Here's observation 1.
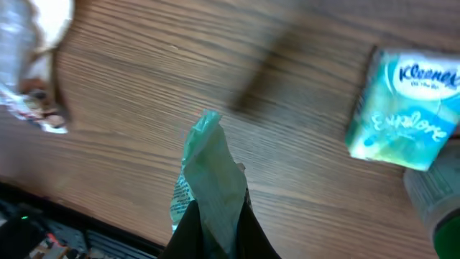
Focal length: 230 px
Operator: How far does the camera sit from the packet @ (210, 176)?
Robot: 3.5 in
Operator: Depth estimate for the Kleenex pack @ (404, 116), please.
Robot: 5.7 in
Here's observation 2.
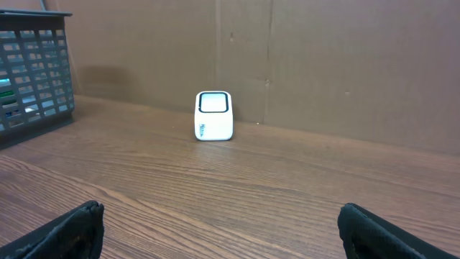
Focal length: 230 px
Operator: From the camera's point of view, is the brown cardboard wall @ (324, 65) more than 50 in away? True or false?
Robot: false
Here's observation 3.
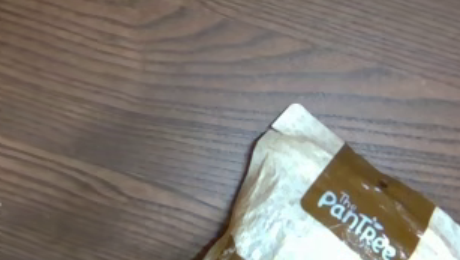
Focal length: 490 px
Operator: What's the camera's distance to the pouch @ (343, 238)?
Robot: 11.3 in
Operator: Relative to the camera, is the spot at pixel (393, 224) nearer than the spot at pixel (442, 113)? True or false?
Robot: true
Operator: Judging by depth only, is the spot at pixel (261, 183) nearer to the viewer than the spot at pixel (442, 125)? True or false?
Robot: true
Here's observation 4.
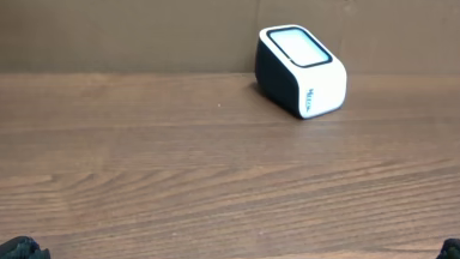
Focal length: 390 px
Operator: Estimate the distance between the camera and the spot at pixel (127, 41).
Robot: 23.6 in
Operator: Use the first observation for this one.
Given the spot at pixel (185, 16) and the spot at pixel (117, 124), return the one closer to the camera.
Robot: the spot at pixel (185, 16)
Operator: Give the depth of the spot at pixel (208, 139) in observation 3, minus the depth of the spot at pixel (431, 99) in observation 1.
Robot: 7.5 in
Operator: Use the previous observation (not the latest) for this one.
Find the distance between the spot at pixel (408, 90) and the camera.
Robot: 13.6 in
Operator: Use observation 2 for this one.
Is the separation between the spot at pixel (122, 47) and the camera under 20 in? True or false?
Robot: false
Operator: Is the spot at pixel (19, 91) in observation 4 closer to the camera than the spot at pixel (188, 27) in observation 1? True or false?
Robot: false
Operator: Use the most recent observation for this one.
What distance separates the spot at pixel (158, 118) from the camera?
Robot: 19.6 in
